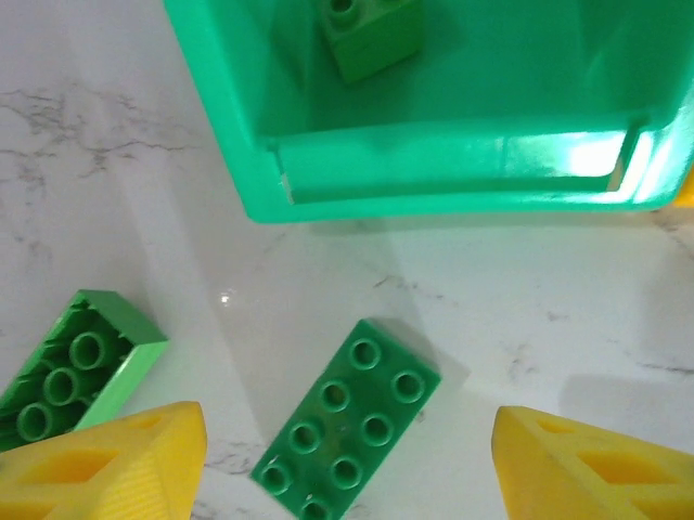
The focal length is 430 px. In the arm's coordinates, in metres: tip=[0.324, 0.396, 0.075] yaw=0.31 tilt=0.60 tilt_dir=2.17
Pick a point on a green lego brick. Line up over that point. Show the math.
Green lego brick: at (374, 387)
Where the gripper would land: (373, 399)
Offset right in the picture ≈ 0.000 m
Offset up in the picture ≈ 0.003 m
Picture right, in the arm's axes = (cos(yaw), sin(yaw)) = (cos(0.31), sin(0.31)) = (0.952, 0.305)
Picture up, in the arm's axes = (-sin(yaw), cos(yaw)) = (-0.305, 0.952)
Move = offset right * picture right + offset up * picture up = 0.000 * (0.952, 0.305) + 0.003 * (-0.305, 0.952) = (-0.001, 0.003) m
Goal = tip + move = (0.324, 0.396) + (-0.001, 0.003) = (0.323, 0.399) m
Length of the move = sqrt((-0.001)^2 + 0.003^2) = 0.003 m
Lined up before the move (within 0.02 m)? 0.003 < 0.02, so yes
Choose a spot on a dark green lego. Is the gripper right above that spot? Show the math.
Dark green lego: at (372, 35)
Where the gripper would land: (373, 399)
Offset right in the picture ≈ 0.000 m
Offset up in the picture ≈ 0.120 m
Picture right, in the arm's axes = (cos(yaw), sin(yaw)) = (cos(0.31), sin(0.31)) = (0.952, 0.305)
Picture up, in the arm's axes = (-sin(yaw), cos(yaw)) = (-0.305, 0.952)
Move = offset right * picture right + offset up * picture up = 0.000 * (0.952, 0.305) + 0.120 * (-0.305, 0.952) = (-0.037, 0.114) m
Goal = tip + move = (0.324, 0.396) + (-0.037, 0.114) = (0.287, 0.510) m
Length of the move = sqrt((-0.037)^2 + 0.114^2) = 0.120 m
Lined up (within 0.02 m)? 0.120 >= 0.02, so no
